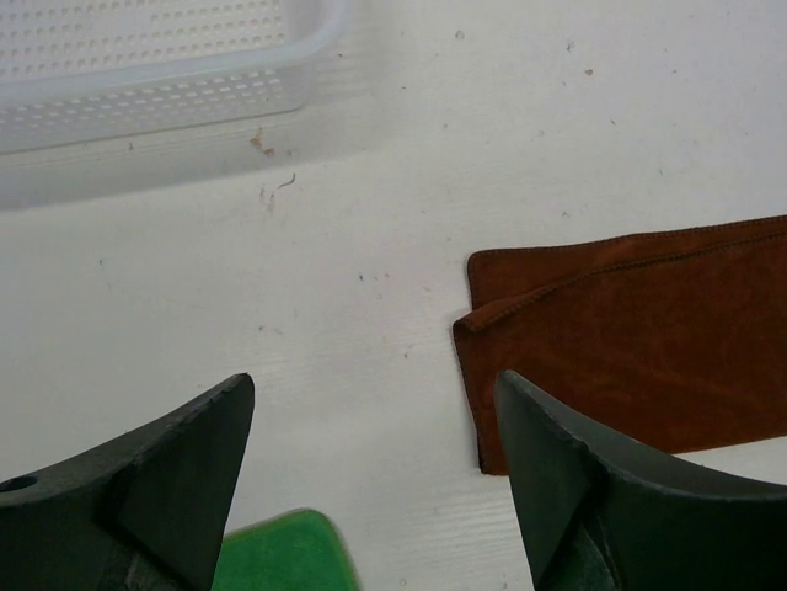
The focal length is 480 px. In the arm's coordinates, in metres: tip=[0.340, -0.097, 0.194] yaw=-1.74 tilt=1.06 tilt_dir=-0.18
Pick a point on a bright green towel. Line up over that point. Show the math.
Bright green towel: pixel (290, 553)
Where the gripper would land: (381, 393)
Offset right in the image ≈ -0.056 m
Offset up in the image ≈ -0.099 m
Image right, in the arm's axes = (cos(yaw), sin(yaw)) = (cos(-1.74), sin(-1.74)) = (-0.168, -0.986)
Image up, in the arm's axes = (-sin(yaw), cos(yaw)) = (0.986, -0.168)
Move = offset right × image right + offset up × image up = -0.056 × (-0.168, -0.986) + (-0.099) × (0.986, -0.168) = (-0.088, 0.072) m
Target = tip + move = (0.340, -0.097) + (-0.088, 0.072) = (0.252, -0.025) m
Distance to move = √((-0.088)² + 0.072²) = 0.114 m
Lined up before the move (within 0.02 m)? 0.114 ≥ 0.02, so no
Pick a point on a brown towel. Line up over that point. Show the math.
Brown towel: pixel (654, 333)
Where the gripper would land: (381, 393)
Offset right in the image ≈ 0.191 m
Offset up in the image ≈ 0.042 m
Image right, in the arm's axes = (cos(yaw), sin(yaw)) = (cos(-1.74), sin(-1.74)) = (-0.168, -0.986)
Image up, in the arm's axes = (-sin(yaw), cos(yaw)) = (0.986, -0.168)
Move = offset right × image right + offset up × image up = 0.191 × (-0.168, -0.986) + 0.042 × (0.986, -0.168) = (0.009, -0.195) m
Target = tip + move = (0.340, -0.097) + (0.009, -0.195) = (0.349, -0.292) m
Distance to move = √(0.009² + (-0.195)²) = 0.195 m
Lined up before the move (within 0.02 m)? 0.195 ≥ 0.02, so no
